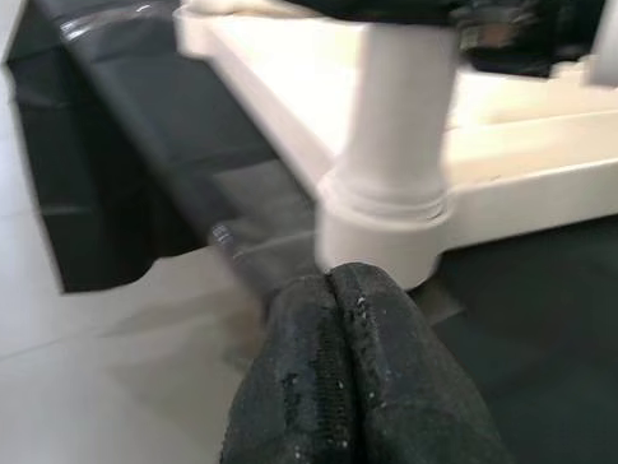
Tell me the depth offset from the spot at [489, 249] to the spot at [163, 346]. ~68.1 cm
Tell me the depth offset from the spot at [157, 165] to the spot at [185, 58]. ~10.0 cm
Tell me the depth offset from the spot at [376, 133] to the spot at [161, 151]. ~10.5 cm
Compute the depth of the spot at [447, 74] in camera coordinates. ~15.3 cm
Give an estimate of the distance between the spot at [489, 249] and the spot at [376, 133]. ~9.3 cm
